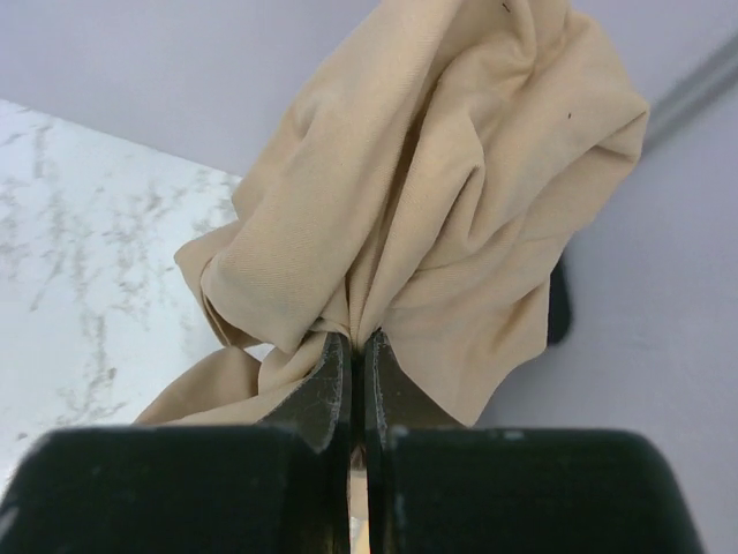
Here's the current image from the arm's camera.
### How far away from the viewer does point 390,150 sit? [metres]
Depth: 0.116m.

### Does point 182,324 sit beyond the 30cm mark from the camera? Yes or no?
Yes

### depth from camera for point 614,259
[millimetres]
It's roughly 468mm from the lens.

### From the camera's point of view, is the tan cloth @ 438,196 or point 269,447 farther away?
The tan cloth @ 438,196 is the farther one.

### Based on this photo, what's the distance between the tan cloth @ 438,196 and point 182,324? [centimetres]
It comes to 52.3cm.

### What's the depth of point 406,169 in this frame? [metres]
About 0.124m from the camera.

